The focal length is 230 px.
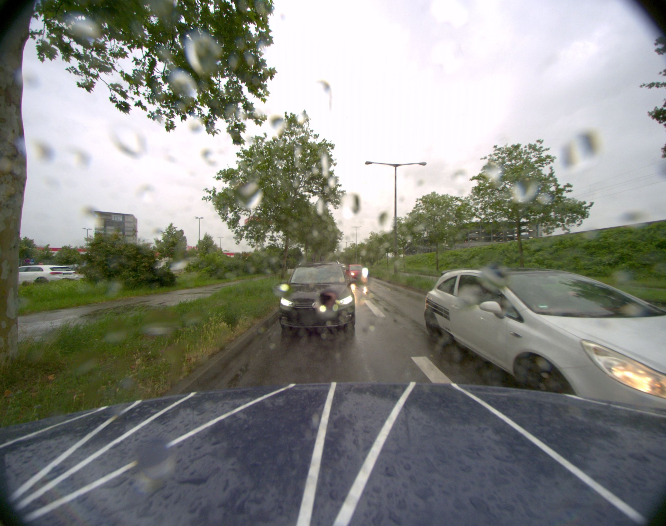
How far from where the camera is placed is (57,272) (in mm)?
15306

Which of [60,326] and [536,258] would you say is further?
[536,258]

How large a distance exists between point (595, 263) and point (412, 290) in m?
25.0

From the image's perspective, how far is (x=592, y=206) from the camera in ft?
54.0

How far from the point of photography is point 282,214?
13370mm

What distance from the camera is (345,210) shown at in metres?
18.0

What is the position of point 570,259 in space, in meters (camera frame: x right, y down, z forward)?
(26.98, -0.69, 26.77)

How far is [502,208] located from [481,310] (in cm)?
2253

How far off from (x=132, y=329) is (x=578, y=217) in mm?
26251

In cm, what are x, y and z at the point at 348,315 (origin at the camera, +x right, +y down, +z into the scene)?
(31, 109, 509)

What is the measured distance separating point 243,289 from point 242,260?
19.8 meters

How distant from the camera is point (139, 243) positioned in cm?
1437

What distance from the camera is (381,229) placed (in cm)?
6313

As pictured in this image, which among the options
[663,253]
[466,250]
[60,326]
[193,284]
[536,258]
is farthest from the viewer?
[466,250]

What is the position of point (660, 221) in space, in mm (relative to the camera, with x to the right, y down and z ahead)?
(35267, -4782, 25292)

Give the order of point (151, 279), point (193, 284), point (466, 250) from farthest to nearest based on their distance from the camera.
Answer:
point (466, 250), point (193, 284), point (151, 279)

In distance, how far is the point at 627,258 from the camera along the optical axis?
21.8m

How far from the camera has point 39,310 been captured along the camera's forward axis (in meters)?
8.01

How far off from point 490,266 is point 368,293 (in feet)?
114

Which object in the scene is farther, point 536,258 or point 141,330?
point 536,258

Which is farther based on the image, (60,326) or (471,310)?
(60,326)

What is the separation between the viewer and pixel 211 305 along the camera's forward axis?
914 centimetres

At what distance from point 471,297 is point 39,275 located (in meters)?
23.7
